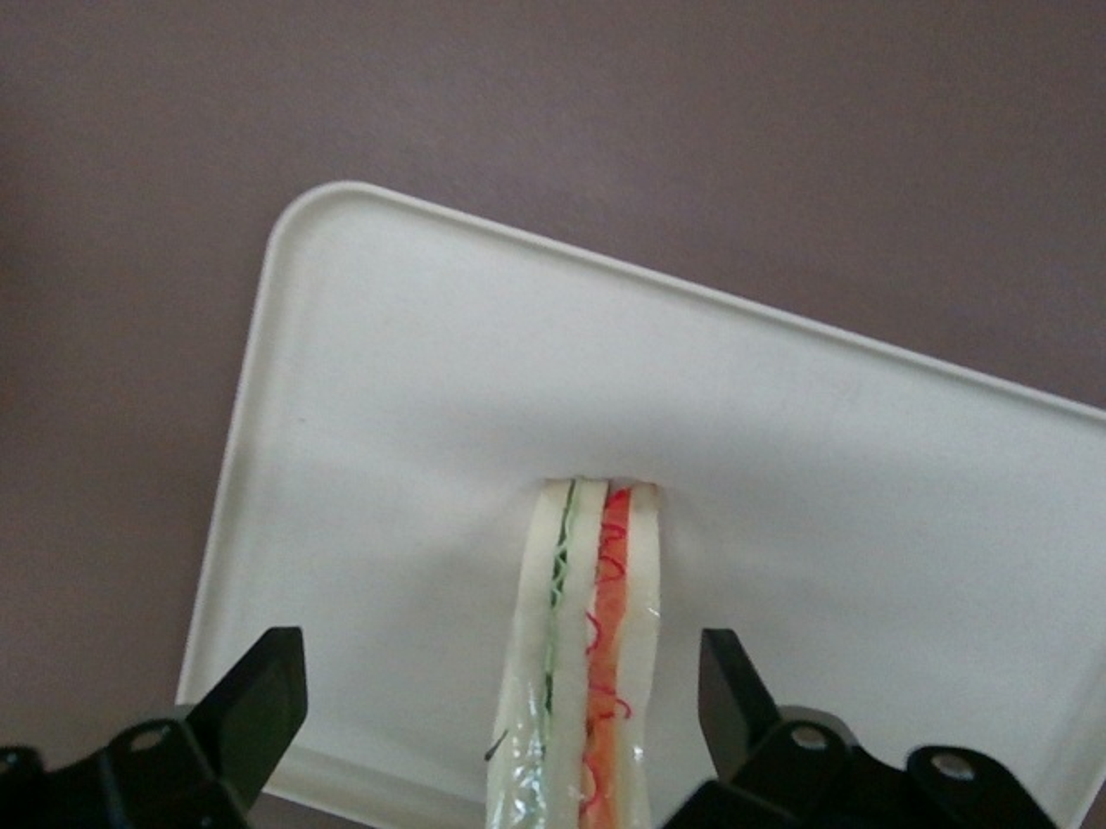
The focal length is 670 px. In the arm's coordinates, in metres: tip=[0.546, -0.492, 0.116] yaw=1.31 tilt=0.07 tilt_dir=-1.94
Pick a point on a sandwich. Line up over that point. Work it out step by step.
Sandwich: pixel (588, 657)
Where the gripper would land: (537, 540)
Gap right in the image ≈ 0.019 m
Gap up in the image ≈ -0.023 m
Image right, in the arm's axes = (cos(yaw), sin(yaw)) = (cos(1.31), sin(1.31)) = (0.258, 0.966)
Image up, in the arm's axes = (-sin(yaw), cos(yaw)) = (-0.966, 0.258)
Move = gap right × image right + gap up × image up = 0.019 × (0.258, 0.966) + (-0.023) × (-0.966, 0.258) = (0.027, 0.012) m
Goal = tip + move = (0.546, -0.492) + (0.027, 0.012) = (0.573, -0.480) m
Length of the move = √(0.027² + 0.012²) = 0.030 m
Lined up before the move (within 0.02 m)? 0.030 ≥ 0.02, so no
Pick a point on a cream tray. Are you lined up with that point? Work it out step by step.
Cream tray: pixel (382, 382)
Where the gripper would land: (537, 540)
Gap right in the image ≈ -0.065 m
Gap up in the image ≈ 0.053 m
Image right, in the arm's axes = (cos(yaw), sin(yaw)) = (cos(1.31), sin(1.31)) = (0.258, 0.966)
Image up, in the arm's axes = (-sin(yaw), cos(yaw)) = (-0.966, 0.258)
Move = gap right × image right + gap up × image up = -0.065 × (0.258, 0.966) + 0.053 × (-0.966, 0.258) = (-0.068, -0.049) m
Goal = tip + move = (0.546, -0.492) + (-0.068, -0.049) = (0.478, -0.541) m
Length of the move = √((-0.068)² + (-0.049)²) = 0.084 m
Lined up (within 0.02 m)? 0.084 ≥ 0.02, so no
